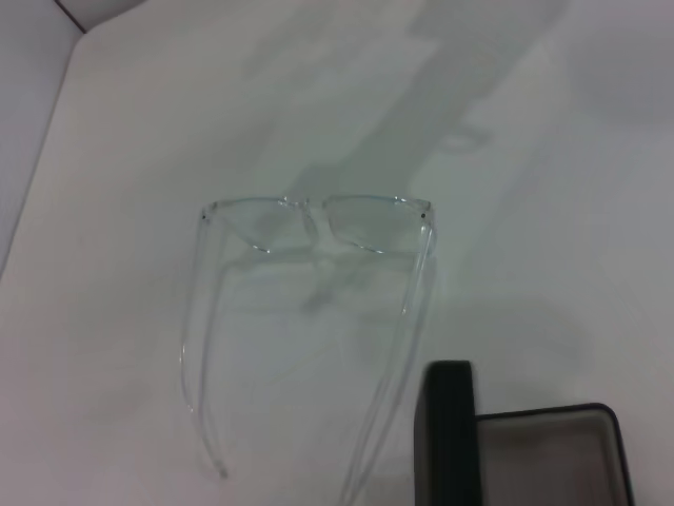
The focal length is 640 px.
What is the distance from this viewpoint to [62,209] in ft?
1.671

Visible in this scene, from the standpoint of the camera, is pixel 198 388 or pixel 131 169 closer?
pixel 198 388

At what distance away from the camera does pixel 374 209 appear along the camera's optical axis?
0.365m

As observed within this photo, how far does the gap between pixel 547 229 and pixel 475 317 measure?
57 millimetres

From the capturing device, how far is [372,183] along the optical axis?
0.383 metres

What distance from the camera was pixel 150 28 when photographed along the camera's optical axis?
603mm

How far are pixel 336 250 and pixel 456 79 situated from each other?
133 millimetres

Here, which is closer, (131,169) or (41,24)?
(131,169)

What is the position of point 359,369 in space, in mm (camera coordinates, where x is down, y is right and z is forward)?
(57, 15, 321)

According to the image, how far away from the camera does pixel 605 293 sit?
0.283 m

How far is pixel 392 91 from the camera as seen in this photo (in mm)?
417

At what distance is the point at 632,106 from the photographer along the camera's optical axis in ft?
1.088

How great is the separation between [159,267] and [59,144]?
0.673 feet

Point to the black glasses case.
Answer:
[542, 459]

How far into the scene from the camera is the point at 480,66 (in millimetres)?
393

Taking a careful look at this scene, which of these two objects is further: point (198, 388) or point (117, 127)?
point (117, 127)

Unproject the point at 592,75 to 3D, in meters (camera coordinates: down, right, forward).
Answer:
(-0.098, 0.143, 0.353)

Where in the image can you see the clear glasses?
(313, 228)

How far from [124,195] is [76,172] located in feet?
0.233
